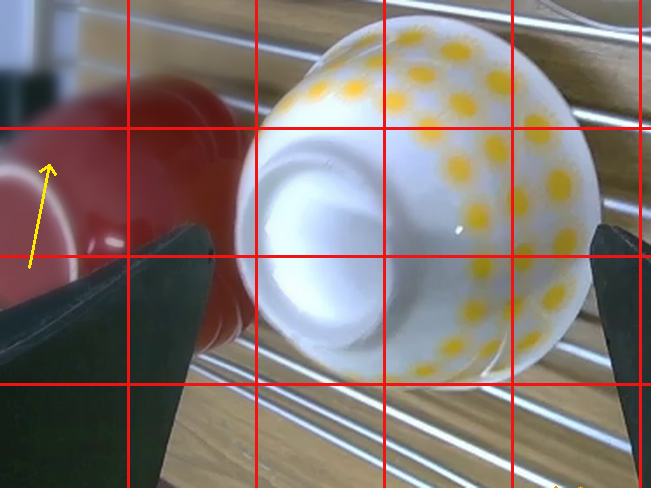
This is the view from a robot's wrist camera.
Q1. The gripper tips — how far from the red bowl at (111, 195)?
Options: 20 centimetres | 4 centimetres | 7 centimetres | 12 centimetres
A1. 12 centimetres

